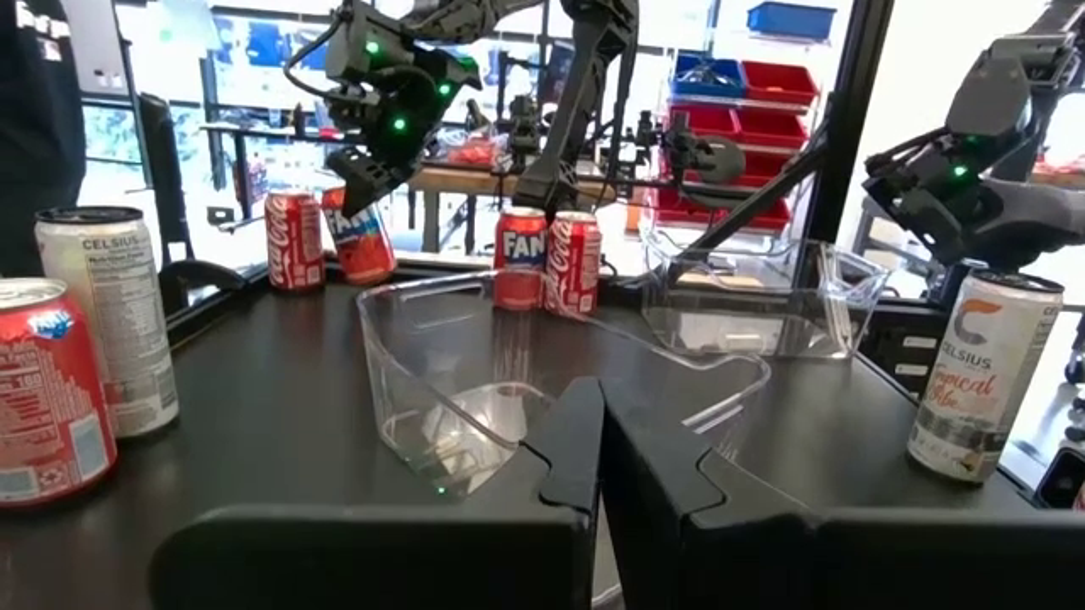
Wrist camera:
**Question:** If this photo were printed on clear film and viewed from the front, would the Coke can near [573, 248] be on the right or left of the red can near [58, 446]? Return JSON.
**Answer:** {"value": "right"}

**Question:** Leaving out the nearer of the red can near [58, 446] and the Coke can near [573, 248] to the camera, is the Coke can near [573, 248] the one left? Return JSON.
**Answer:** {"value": "yes"}

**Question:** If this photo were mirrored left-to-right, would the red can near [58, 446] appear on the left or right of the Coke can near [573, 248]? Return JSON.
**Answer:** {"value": "right"}

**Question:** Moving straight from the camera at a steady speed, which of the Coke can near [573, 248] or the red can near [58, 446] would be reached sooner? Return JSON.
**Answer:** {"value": "the red can"}

